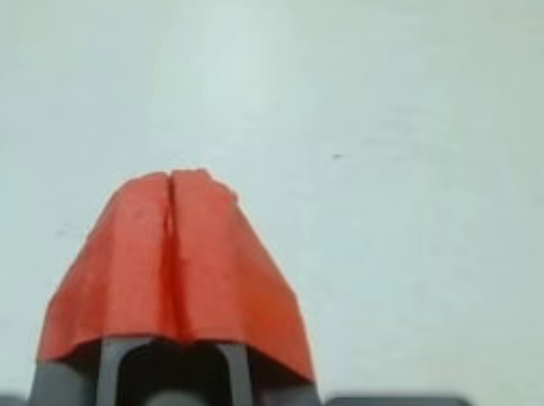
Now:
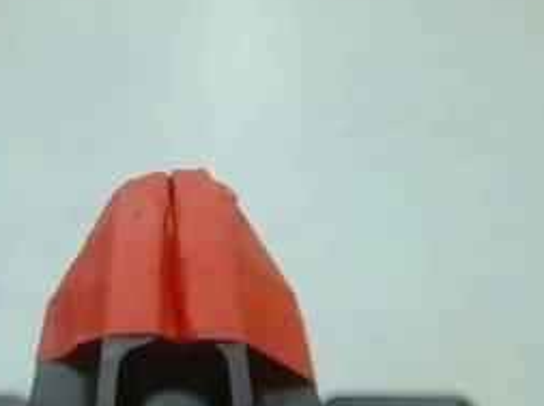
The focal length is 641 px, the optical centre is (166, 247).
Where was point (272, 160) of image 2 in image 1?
[259, 179]
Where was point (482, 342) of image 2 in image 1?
[464, 378]
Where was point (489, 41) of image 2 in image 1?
[481, 60]
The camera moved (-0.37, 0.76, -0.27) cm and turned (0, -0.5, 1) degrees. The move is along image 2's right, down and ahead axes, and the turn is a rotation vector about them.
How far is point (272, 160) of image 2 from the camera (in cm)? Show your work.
In image 1: (259, 179)
Lens distortion: small
With the camera's turn undone = (259, 179) rotated by (0, 0.5, -1) degrees = (264, 177)
Parallax in y = 177 − 160 = 17 px
Pixels from centre = 177 − 247 = -70 px
Depth = (focal length × move down − pixels from centre × move ahead) ÷ parallax = (641 × 0.76 − (-70) × (-0.27)) ÷ 17 = (487.16 − 18.9) ÷ 17 = 468.26 ÷ 17 = 27.5 cm
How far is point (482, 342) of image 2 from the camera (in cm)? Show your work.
In image 1: (464, 378)
Lens distortion: small
With the camera's turn undone = (464, 378) rotated by (0, 0.5, -1) degrees = (473, 373)
Parallax in y = 373 − 342 = 31 px
Pixels from centre = 373 − 247 = 126 px
Depth = (focal length × move down − pixels from centre × move ahead) ÷ parallax = (641 × 0.76 − 126 × (-0.27)) ÷ 31 = (487.16 − (-34.02)) ÷ 31 = 521.18 ÷ 31 = 16.8 cm
